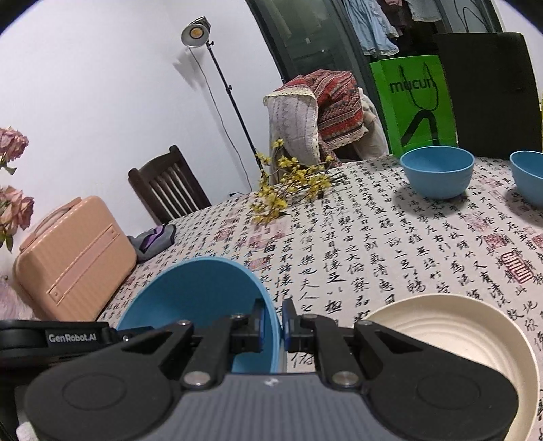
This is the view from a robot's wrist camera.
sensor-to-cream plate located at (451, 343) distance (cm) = 19.2
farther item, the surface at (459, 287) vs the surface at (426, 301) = surface at (459, 287)
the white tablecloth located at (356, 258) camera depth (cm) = 36.5
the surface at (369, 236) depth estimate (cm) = 39.5
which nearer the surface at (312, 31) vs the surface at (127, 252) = surface at (127, 252)
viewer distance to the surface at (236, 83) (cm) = 155.3
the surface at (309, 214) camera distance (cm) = 53.0
